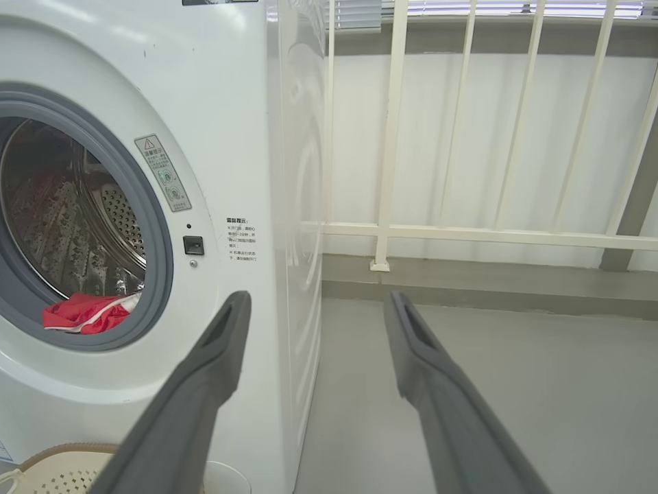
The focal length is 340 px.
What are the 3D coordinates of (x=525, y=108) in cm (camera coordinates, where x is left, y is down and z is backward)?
(-57.5, -40.6, -100.9)

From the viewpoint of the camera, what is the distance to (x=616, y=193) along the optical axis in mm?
1130

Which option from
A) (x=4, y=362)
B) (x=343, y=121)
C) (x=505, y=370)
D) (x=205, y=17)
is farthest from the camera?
(x=343, y=121)

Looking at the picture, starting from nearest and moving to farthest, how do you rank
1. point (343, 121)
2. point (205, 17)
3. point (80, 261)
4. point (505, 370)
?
point (205, 17), point (80, 261), point (505, 370), point (343, 121)

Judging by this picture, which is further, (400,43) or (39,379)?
(400,43)

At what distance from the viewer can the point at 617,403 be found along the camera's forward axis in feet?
2.425

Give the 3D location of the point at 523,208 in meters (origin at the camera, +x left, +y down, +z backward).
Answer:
(-0.645, -0.127, -1.155)

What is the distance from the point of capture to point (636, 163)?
1045mm

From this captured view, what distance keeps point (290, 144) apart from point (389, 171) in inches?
28.23

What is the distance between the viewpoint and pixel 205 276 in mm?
370

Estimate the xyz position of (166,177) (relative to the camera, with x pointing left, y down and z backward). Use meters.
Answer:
(0.168, -0.072, -0.333)

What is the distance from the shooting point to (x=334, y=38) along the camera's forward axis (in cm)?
96.4

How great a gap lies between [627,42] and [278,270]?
4.164 ft

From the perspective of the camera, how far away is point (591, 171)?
1.110m

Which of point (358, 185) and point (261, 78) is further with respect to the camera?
point (358, 185)

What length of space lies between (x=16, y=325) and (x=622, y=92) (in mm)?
1559

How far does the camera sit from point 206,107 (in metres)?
0.289

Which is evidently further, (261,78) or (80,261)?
(80,261)

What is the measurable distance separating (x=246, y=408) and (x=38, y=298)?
35.8 cm

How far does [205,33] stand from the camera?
26.8 cm

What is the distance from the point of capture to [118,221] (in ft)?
2.428

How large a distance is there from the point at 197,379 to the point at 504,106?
3.981 feet

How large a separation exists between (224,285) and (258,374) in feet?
0.390
